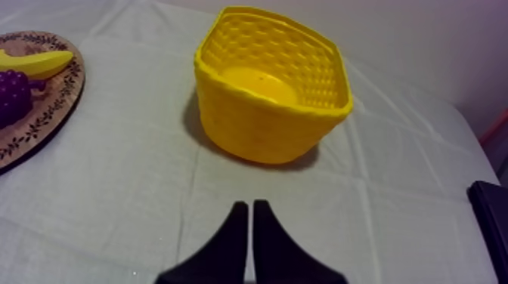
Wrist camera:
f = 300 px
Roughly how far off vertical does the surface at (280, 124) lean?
7 deg
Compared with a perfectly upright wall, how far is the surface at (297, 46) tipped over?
8 deg
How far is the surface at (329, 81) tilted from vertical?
10 deg
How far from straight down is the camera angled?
45 deg
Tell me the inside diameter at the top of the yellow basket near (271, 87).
21.1 centimeters
